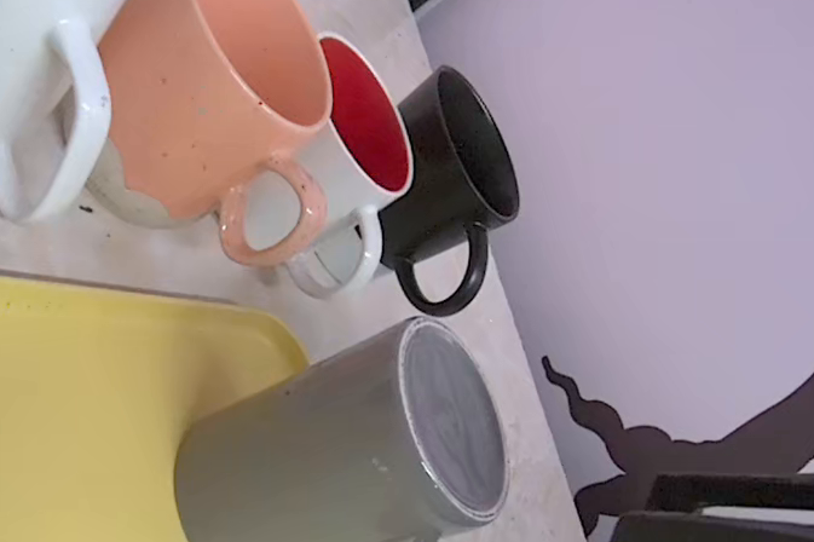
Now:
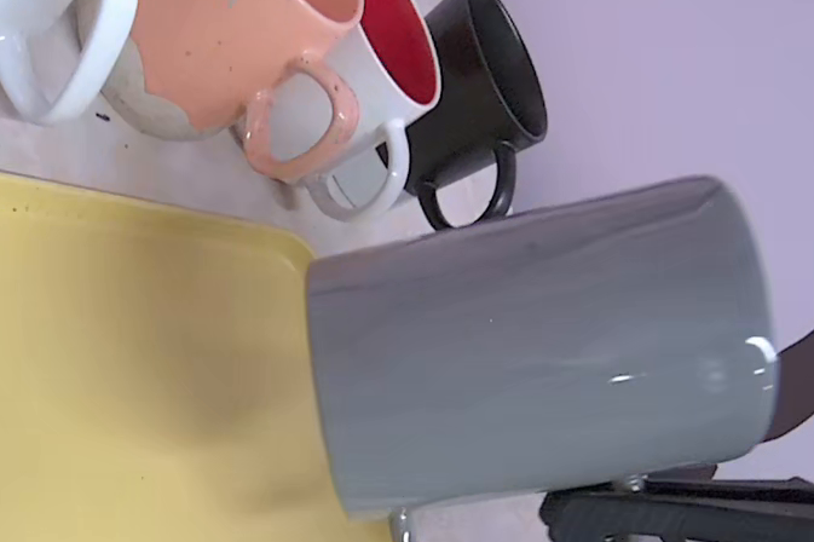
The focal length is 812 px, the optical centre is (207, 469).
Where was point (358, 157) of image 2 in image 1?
[335, 238]
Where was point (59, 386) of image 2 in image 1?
[37, 472]
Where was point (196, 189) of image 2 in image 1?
[177, 272]
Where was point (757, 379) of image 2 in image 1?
moved
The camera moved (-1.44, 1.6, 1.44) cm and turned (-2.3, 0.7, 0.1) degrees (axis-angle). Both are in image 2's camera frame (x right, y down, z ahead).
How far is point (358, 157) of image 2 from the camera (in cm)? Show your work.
Match in image 1: (335, 238)
Lens distortion: small, but non-square pixels can throw off triangulation
Depth ≈ 40.2 cm
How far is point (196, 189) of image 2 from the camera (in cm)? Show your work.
Match in image 1: (177, 272)
Lens distortion: small, but non-square pixels can throw off triangulation
Depth ≈ 37.8 cm
